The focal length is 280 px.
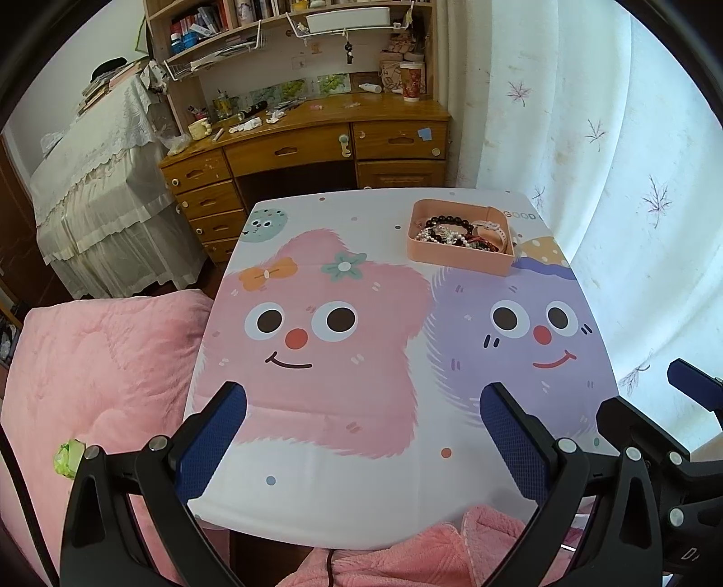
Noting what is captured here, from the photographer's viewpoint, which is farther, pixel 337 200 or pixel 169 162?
pixel 169 162

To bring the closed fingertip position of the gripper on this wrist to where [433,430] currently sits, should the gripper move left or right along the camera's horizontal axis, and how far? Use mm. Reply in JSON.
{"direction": "right", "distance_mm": 88}

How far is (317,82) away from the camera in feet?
3.436

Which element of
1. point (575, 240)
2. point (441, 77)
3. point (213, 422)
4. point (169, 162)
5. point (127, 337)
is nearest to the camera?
point (213, 422)

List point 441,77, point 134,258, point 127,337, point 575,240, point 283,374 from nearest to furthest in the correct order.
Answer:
point 283,374 < point 575,240 < point 127,337 < point 441,77 < point 134,258

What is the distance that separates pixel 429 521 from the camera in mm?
239

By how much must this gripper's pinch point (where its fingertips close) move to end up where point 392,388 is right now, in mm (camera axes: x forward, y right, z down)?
(209, 42, 68)

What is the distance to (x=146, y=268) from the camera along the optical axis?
1.225 metres

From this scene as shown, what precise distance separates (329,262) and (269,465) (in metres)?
0.335

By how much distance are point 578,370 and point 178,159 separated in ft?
4.551

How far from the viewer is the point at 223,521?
0.802 feet

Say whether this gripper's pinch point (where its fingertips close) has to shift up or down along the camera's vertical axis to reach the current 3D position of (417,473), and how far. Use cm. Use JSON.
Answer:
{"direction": "down", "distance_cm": 15.9}

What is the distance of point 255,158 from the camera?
899 mm

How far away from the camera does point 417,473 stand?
274 millimetres

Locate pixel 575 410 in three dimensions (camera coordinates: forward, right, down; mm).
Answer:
(281, 302, 146)

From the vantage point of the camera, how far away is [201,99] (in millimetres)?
979

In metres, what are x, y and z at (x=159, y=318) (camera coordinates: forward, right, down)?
(0.592, -0.525, 0.031)

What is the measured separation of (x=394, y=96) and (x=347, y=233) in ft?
2.954

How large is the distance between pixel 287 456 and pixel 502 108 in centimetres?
77.4

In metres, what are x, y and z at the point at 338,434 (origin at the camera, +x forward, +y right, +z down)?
(0.311, -0.026, 0.155)

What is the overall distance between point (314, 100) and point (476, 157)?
2.766 ft

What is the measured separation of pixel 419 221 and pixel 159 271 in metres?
1.437

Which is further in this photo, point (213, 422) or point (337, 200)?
point (337, 200)

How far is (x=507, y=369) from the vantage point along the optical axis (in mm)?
334

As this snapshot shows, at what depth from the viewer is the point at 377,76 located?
1.009 m

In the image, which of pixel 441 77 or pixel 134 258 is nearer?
pixel 441 77

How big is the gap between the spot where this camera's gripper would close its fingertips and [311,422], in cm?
23.0
